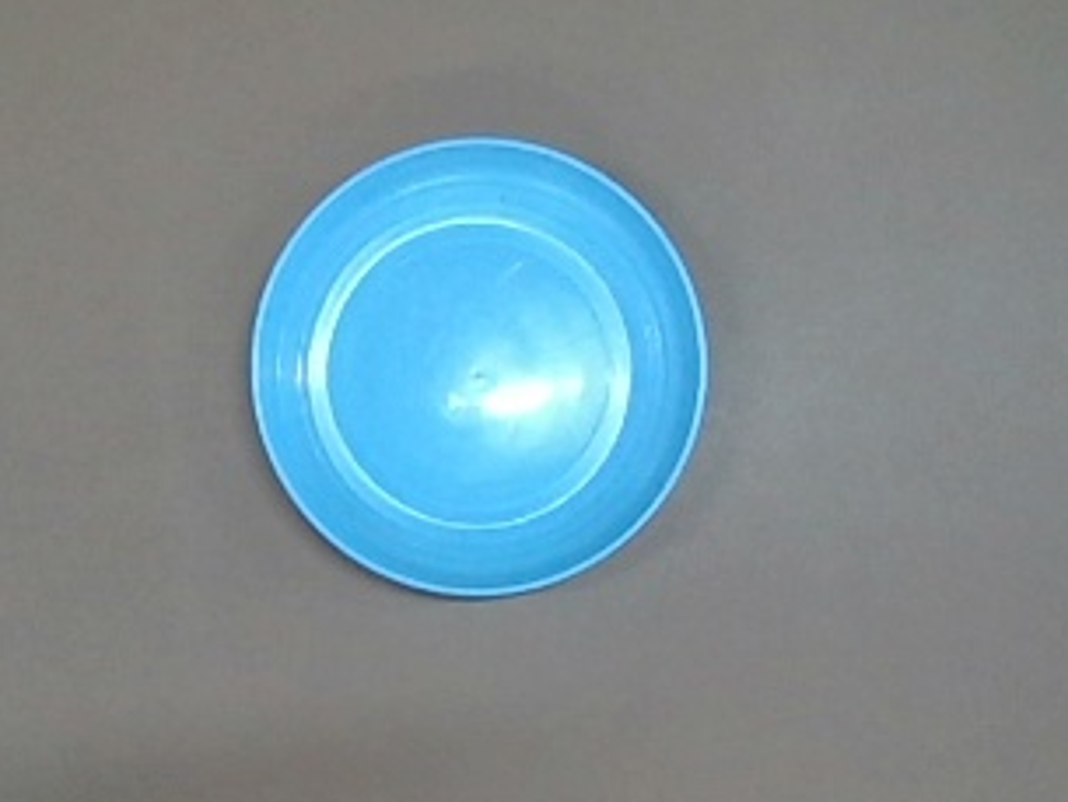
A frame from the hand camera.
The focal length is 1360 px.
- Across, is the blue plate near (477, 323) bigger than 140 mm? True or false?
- True
